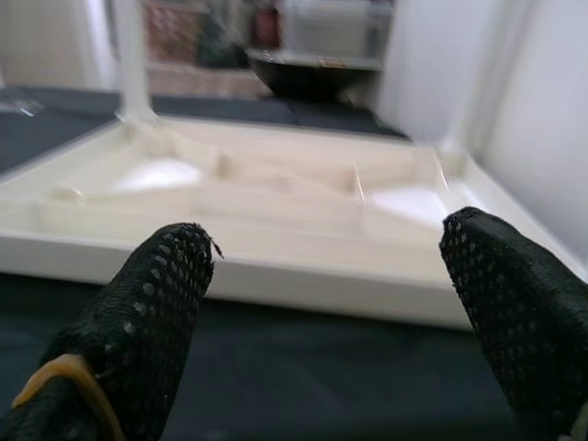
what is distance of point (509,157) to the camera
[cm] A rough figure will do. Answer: ~45 cm
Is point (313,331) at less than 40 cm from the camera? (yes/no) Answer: yes
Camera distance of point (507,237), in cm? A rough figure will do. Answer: ~8 cm
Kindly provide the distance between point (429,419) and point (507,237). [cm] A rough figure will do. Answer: ~15 cm
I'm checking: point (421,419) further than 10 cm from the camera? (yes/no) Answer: yes
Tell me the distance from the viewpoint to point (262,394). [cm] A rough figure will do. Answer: ~20 cm
